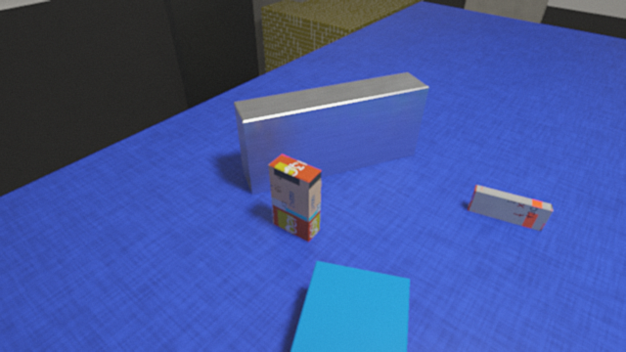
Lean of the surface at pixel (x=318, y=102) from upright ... 89 degrees
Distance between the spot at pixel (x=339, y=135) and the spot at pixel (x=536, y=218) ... 176 millimetres
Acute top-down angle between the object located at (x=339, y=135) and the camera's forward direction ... 68 degrees
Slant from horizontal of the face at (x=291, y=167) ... 1 degree
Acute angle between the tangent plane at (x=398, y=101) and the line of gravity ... 0 degrees
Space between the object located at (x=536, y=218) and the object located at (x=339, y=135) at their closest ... 82 millimetres
